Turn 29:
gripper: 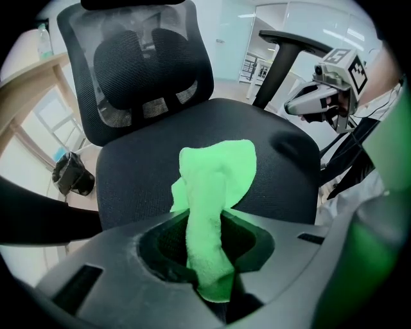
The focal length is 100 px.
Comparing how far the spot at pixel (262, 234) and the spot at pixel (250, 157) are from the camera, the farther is the spot at pixel (250, 157).
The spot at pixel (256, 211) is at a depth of 11.7 centimeters.
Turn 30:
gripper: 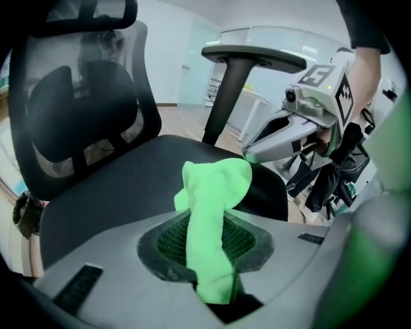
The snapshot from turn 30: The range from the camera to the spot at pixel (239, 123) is 183.2 centimeters.
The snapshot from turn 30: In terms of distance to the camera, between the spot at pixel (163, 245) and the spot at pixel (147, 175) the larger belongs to the spot at pixel (147, 175).
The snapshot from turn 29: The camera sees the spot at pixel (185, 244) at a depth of 8.2 centimeters.
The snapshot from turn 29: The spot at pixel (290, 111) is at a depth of 12.8 centimeters.
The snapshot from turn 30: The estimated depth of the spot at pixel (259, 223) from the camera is 6.3 centimeters.
